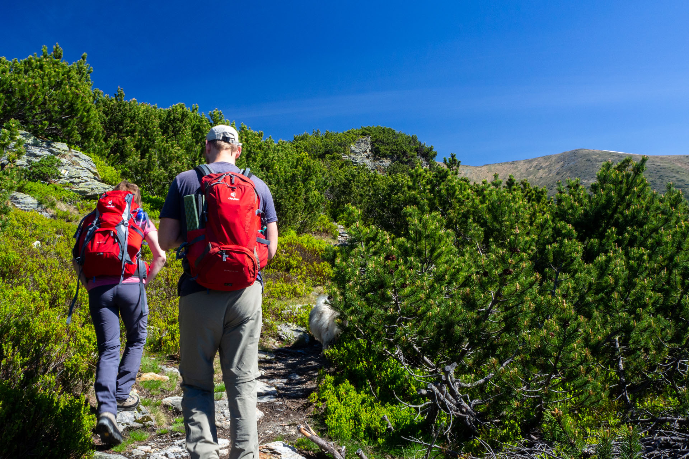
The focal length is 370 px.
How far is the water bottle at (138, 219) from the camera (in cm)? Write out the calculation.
Endpoints: (132, 211), (147, 225)
Actual size ~ 16.2 cm
Apparent size = sqrt((147 - 132)**2 + (225 - 211)**2) = 21 px
Depth = focal length * actual size / apparent size = 370 * 16.2 / 21 = 285.4 cm
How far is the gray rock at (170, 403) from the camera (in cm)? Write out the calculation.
Endpoints: (161, 402), (181, 402)
Actual size ~ 19.9 cm
Apparent size = 181 - 161 = 20 px
Depth = focal length * actual size / apparent size = 370 * 19.9 / 20 = 368.1 cm
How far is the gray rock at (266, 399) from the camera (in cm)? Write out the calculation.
Endpoints: (256, 399), (277, 398)
Actual size ~ 24.6 cm
Apparent size = sqrt((277 - 256)**2 + (399 - 398)**2) = 21 px
Depth = focal length * actual size / apparent size = 370 * 24.6 / 21 = 433.4 cm
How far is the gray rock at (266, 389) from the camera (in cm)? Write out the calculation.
Endpoints: (256, 389), (276, 390)
Actual size ~ 25.2 cm
Apparent size = sqrt((276 - 256)**2 + (390 - 389)**2) = 20 px
Depth = focal length * actual size / apparent size = 370 * 25.2 / 20 = 466.2 cm
